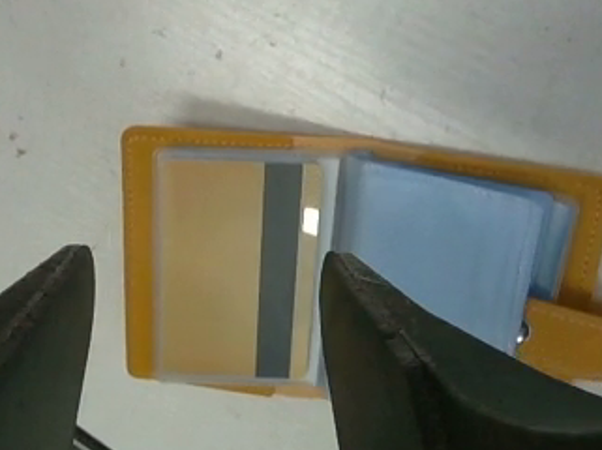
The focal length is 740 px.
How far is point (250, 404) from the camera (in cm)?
30.2
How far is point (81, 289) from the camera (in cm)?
13.4
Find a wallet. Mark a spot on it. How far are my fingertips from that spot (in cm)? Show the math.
Where the fingertips would meet: pixel (204, 266), depth ≈ 14.9 cm
Wallet: pixel (492, 242), depth ≈ 22.4 cm
Forward = object depth − fingertip depth = 22.4 − 14.9 = 7.5 cm
Right of the fingertips ≈ 8.6 cm
Down from the fingertips ≈ 0.2 cm
Total distance = √(forward² + right² + down²) = √(7.5² + 8.6² + 0.2²) = 11.4 cm
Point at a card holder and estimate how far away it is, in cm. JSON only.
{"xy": [574, 330], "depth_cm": 22.3}
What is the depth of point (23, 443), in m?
0.094
